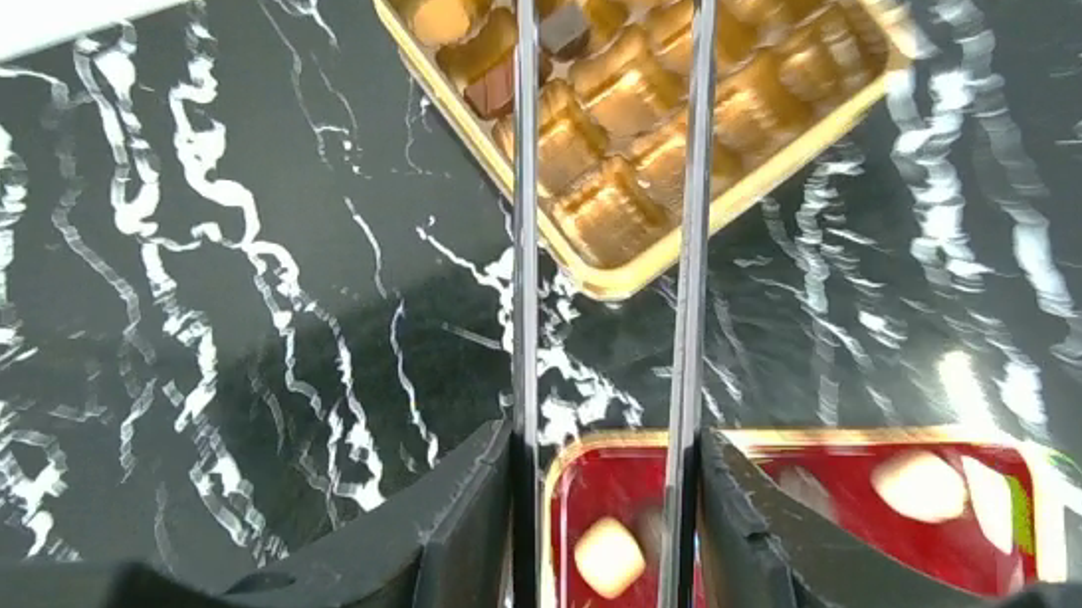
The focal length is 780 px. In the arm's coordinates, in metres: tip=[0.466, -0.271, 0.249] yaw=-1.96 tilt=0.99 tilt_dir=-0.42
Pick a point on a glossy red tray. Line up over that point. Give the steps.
Glossy red tray: pixel (607, 478)
Going straight down, the gripper lands at: (586, 445)
Gap right in the picture ≈ 0.010 m
Gap up in the picture ≈ -0.016 m
Picture right, in the arm's axes = (cos(yaw), sin(yaw)) = (cos(-1.96), sin(-1.96)) = (-0.379, -0.925)
Picture up, in the arm's axes = (-sin(yaw), cos(yaw)) = (0.925, -0.379)
Move = gap right × picture right + gap up × picture up = 0.010 × (-0.379, -0.925) + (-0.016) × (0.925, -0.379) = (-0.019, -0.003) m
New position = tip + move = (0.466, -0.271) + (-0.019, -0.003) = (0.447, -0.274) m
Distance to move = √((-0.019)² + (-0.003)²) = 0.019 m
Lined up before moving (within 0.02 m)? 0.019 < 0.02, so yes
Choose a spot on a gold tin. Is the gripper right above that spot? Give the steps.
Gold tin: pixel (809, 42)
Going straight down, the gripper lands at: (586, 445)
Gap right in the picture ≈ 0.106 m
Gap up in the picture ≈ 0.198 m
Picture right, in the arm's axes = (cos(yaw), sin(yaw)) = (cos(-1.96), sin(-1.96)) = (-0.379, -0.925)
Picture up, in the arm's axes = (-sin(yaw), cos(yaw)) = (0.925, -0.379)
Move = gap right × picture right + gap up × picture up = 0.106 × (-0.379, -0.925) + 0.198 × (0.925, -0.379) = (0.143, -0.173) m
New position = tip + move = (0.466, -0.271) + (0.143, -0.173) = (0.609, -0.444) m
Distance to move = √(0.143² + (-0.173)²) = 0.224 m
Lined up (within 0.02 m)? 0.224 ≥ 0.02, so no
